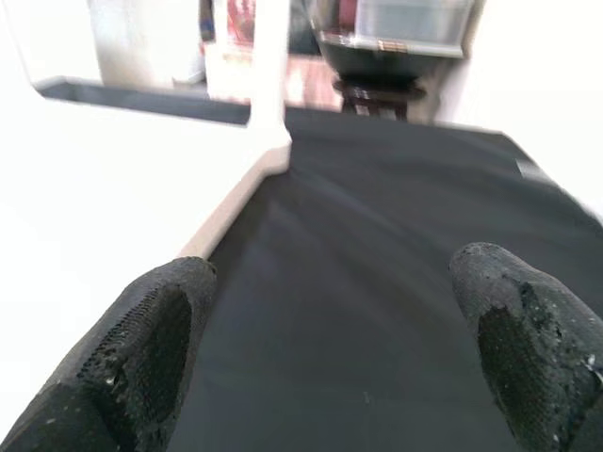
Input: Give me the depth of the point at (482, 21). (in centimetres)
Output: 85
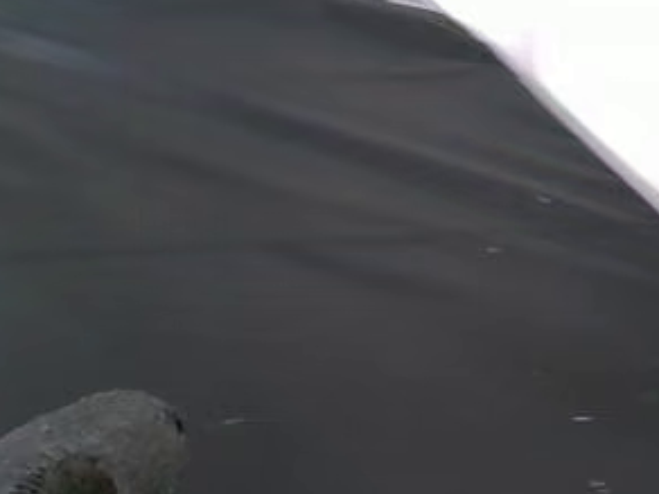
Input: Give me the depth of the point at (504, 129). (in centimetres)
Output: 53
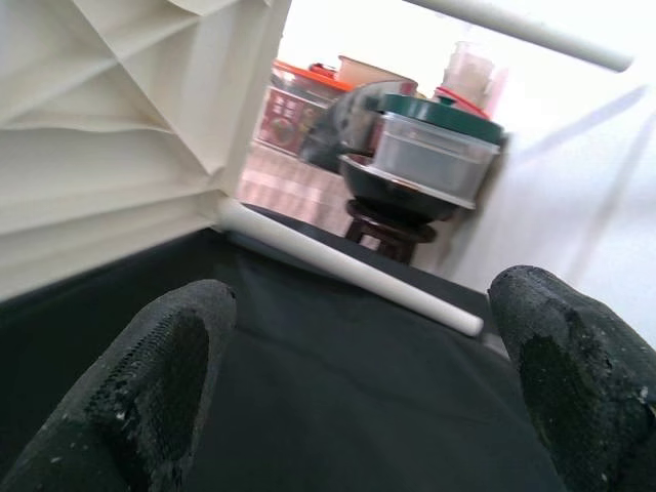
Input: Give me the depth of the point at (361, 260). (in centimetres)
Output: 69
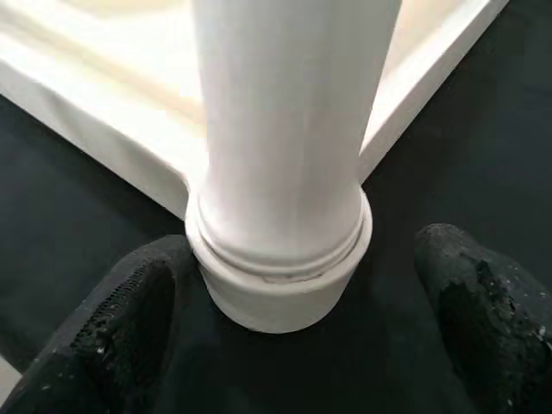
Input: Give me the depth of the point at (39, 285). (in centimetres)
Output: 13
